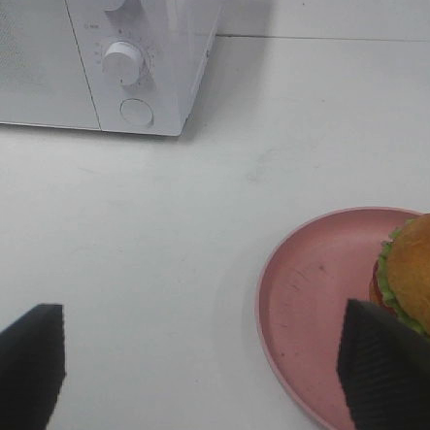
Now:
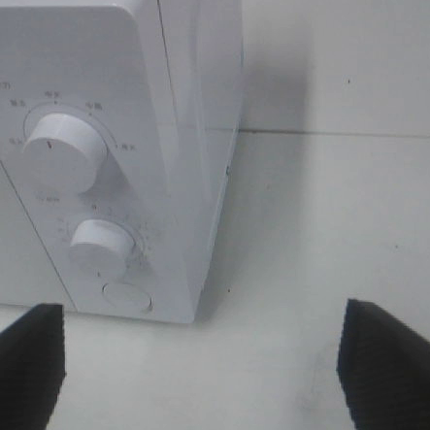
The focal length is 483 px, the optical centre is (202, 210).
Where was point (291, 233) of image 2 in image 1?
[251, 94]
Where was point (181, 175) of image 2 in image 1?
[175, 14]
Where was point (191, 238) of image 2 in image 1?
[180, 69]
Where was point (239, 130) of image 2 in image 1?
[218, 34]
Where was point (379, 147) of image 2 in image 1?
[320, 45]
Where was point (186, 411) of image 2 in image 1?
[175, 182]
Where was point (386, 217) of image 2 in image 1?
[319, 86]
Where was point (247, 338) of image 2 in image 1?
[216, 148]
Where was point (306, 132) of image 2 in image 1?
[268, 36]
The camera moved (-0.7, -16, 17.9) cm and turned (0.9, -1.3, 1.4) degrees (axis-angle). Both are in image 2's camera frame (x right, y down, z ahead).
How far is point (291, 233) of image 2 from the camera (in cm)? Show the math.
In image 1: (251, 94)
Lens distortion: small
Without the rotation = (251, 94) rotated by (-0.9, 1.3, -1.4) degrees = (259, 100)
Parallax in y = 100 − 233 = -133 px
Pixels from centre = 100 − 210 = -110 px
Depth = (focal length × move down − pixels from centre × move ahead) ÷ parallax = (483 × (-16) − (-110) × 17.9) ÷ (-133) = (-7728 − (-1969)) ÷ (-133) = -5759 ÷ (-133) = 43.3 cm
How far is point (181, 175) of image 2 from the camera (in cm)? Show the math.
In image 1: (175, 14)
Lens distortion: small
Without the rotation = (175, 14) rotated by (-0.9, 1.3, -1.4) degrees = (181, 24)
Parallax in y = 24 − 175 = -151 px
Pixels from centre = 24 − 210 = -186 px
Depth = (focal length × move down − pixels from centre × move ahead) ÷ parallax = (483 × (-16) − (-186) × 17.9) ÷ (-151) = (-7728 − (-3329.4)) ÷ (-151) = -4398.6 ÷ (-151) = 29.1 cm
